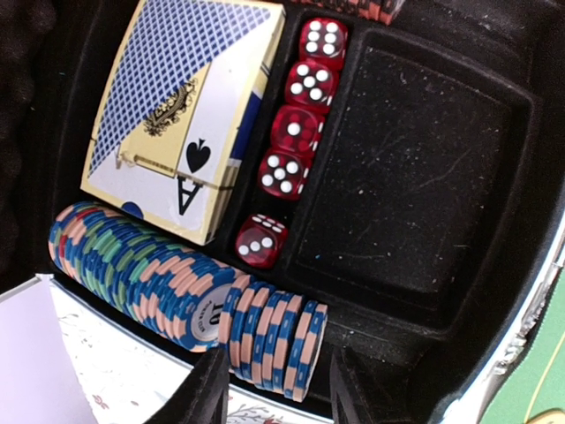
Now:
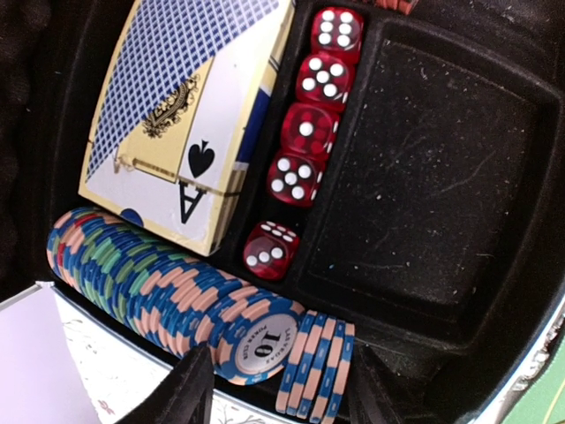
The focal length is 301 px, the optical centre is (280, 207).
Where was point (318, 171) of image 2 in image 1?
[304, 167]
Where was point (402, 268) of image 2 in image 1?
[383, 258]
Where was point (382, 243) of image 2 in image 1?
[364, 234]
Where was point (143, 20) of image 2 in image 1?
[144, 27]
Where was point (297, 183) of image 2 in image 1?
[286, 178]
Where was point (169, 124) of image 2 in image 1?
[169, 123]
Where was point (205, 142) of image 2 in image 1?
[202, 140]
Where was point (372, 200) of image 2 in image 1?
[355, 194]
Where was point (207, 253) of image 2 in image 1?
[202, 243]
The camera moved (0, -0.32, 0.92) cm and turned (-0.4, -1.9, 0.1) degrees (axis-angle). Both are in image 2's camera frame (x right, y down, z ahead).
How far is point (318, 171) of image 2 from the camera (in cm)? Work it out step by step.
In image 1: (304, 167)
Lens distortion: small
With the camera's turn undone = (304, 167) rotated by (0.4, 1.9, -0.1) degrees = (314, 165)
Shift in y = 165 - 171 = -6 px, too small to triangulate
Estimated depth: about 9.4 cm
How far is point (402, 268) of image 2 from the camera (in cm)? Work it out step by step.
In image 1: (383, 258)
Lens distortion: too large to triangulate
Estimated depth: about 10.5 cm
